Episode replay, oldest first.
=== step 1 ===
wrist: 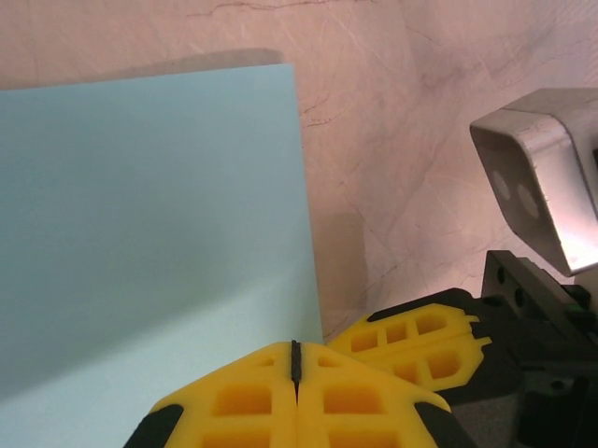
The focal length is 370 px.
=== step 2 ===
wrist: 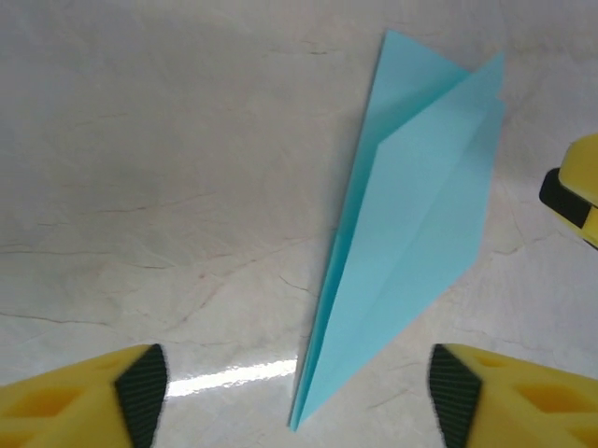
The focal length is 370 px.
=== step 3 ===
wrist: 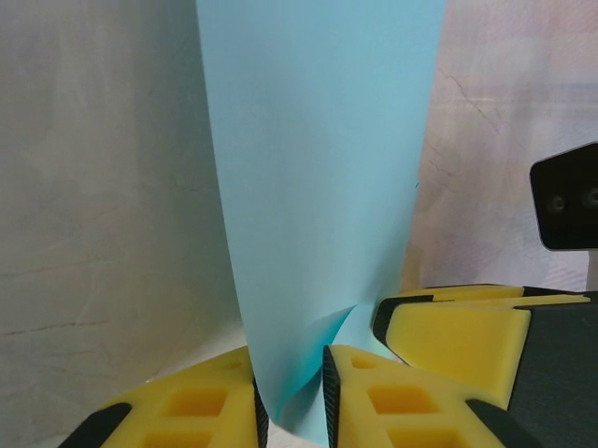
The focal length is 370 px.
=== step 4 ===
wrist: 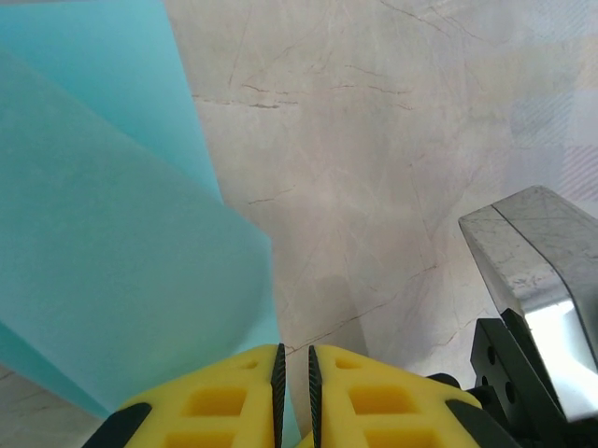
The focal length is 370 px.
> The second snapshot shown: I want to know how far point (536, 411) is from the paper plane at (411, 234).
139 mm
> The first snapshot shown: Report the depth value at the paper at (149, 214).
Looks like 95 mm.
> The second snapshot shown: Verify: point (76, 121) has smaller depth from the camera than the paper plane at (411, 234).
Yes
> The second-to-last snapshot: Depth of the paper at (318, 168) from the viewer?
Looks like 98 mm.
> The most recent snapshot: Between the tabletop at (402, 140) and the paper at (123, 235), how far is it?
Just about 117 mm.
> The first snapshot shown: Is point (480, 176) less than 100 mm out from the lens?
No
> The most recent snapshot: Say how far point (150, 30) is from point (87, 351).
Somewhere around 71 mm.
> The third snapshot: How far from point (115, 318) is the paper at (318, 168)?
Roughly 61 mm in a straight line.
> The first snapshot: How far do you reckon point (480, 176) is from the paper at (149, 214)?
Close to 188 mm.
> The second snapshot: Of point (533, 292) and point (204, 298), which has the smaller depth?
The nearer one is point (204, 298).
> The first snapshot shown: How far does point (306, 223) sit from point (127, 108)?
I get 68 mm.
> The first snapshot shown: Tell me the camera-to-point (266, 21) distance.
104 mm from the camera.
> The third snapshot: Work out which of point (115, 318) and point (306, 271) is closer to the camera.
That would be point (115, 318).
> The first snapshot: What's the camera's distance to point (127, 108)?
86 mm, roughly.
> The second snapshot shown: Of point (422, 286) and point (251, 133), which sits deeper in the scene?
Point (422, 286) lies farther out.
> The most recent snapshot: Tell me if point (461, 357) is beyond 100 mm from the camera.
Yes
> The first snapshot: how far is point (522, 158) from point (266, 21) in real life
The distance is about 79 mm.
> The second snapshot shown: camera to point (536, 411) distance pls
61 mm or so.
